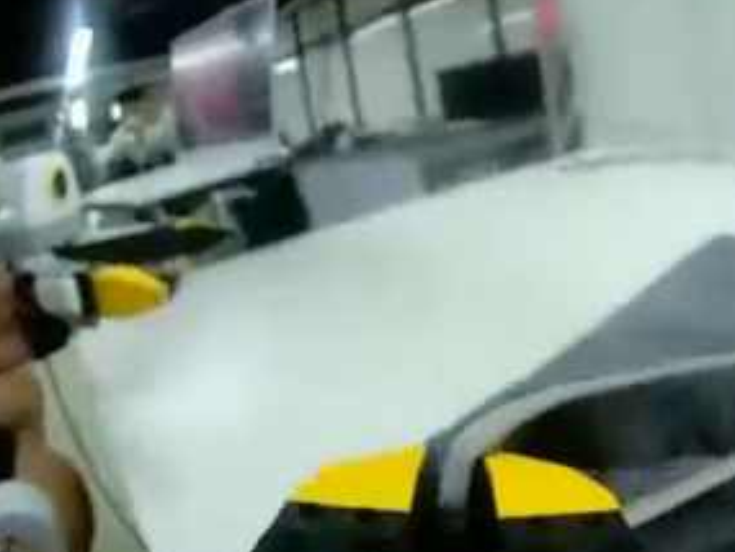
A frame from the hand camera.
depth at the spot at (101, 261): 39.2 centimeters
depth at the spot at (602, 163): 98.0 centimeters
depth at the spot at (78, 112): 484.0 centimeters
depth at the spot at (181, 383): 39.0 centimeters
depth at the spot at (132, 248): 40.6 centimeters
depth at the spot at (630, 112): 249.7 centimeters
